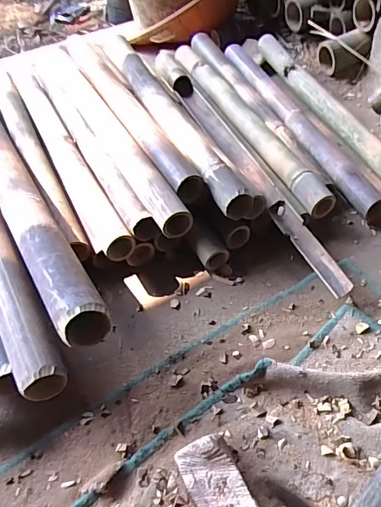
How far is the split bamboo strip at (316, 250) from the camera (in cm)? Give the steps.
Edge pixels: (277, 207), (349, 296)
Physical span ~ 20.5 cm
Apparent span = sqrt((349 - 277)**2 + (296 - 207)**2) = 114 px
Focal length ~ 420 px
Depth = focal length * physical span / apparent span = 420 * 20.5 / 114 = 75.5 cm
